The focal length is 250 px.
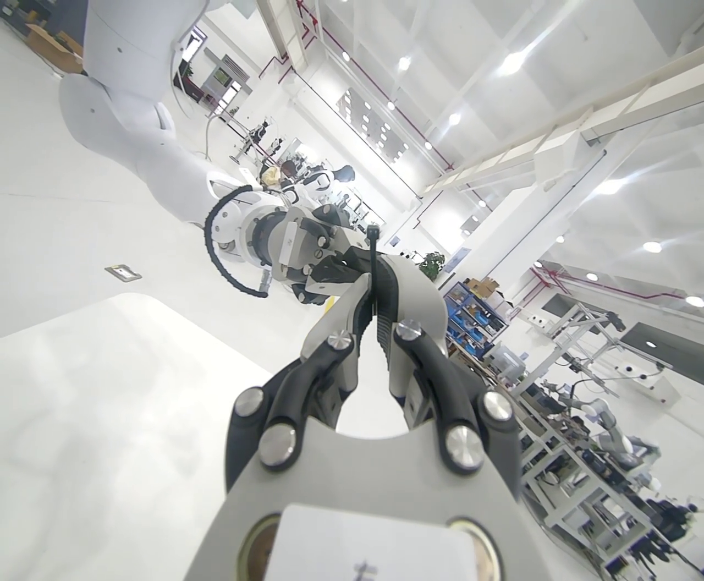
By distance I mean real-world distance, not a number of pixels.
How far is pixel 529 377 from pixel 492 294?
6.177 feet

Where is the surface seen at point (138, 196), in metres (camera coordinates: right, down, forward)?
(-2.058, -0.664, 2.157)

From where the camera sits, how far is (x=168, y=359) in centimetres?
47.0

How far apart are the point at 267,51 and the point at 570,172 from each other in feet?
34.41

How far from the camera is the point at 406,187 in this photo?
10261mm

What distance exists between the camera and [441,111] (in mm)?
9261

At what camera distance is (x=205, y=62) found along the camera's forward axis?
8.43 meters

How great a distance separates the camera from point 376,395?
2406 mm

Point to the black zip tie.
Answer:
[373,233]

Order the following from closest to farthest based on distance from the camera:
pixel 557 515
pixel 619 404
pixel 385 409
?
pixel 385 409 < pixel 557 515 < pixel 619 404

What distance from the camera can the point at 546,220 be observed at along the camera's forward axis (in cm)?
562.3

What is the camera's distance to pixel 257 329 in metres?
1.92

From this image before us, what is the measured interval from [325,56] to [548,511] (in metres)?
13.16

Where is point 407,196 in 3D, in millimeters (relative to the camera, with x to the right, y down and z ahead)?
(1441, -3187, 10347)

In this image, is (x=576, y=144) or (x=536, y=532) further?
(x=576, y=144)

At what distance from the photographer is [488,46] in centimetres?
643.3

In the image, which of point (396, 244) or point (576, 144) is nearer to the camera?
point (576, 144)

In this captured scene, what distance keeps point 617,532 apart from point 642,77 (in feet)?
24.52
